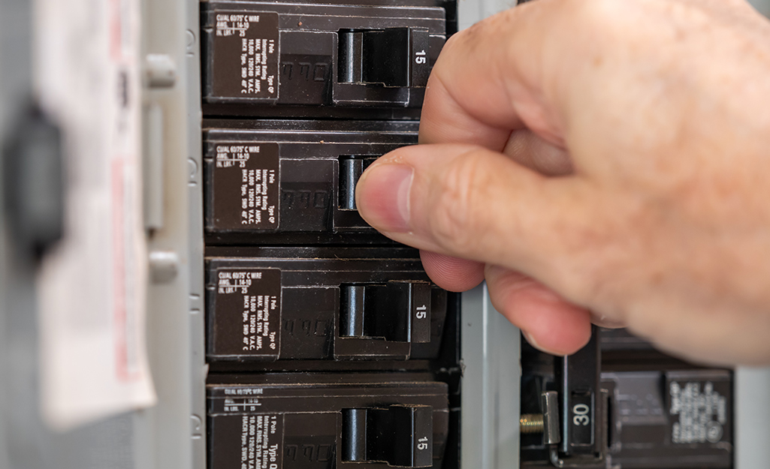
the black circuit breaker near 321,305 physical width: 22mm
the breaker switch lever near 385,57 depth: 151mm
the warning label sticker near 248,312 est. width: 13mm
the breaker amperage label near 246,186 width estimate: 13mm
